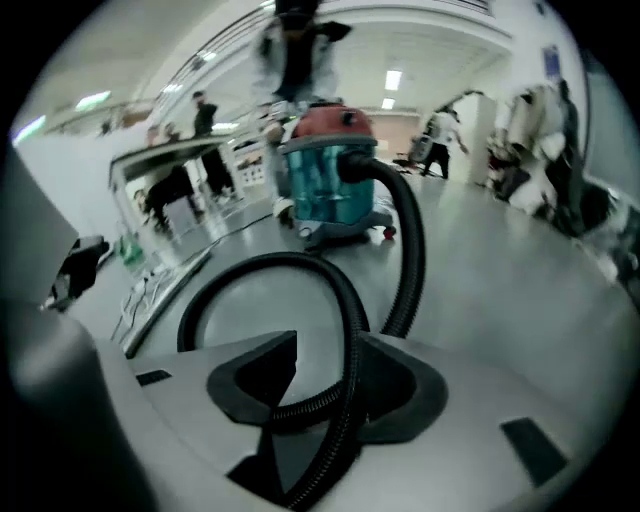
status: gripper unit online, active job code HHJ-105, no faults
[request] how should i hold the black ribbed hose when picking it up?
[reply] grip it firmly around its width without squeezing hard enough to crush it or bending it sharply.
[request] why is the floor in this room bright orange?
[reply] it isn't, the floor is grey
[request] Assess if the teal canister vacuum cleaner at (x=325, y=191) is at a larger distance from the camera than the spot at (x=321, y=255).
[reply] No.
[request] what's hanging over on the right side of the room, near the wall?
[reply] a bunch of clothes, like coats
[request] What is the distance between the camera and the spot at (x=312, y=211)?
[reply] It's 454 mm away.
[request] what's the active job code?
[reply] HHJ-105
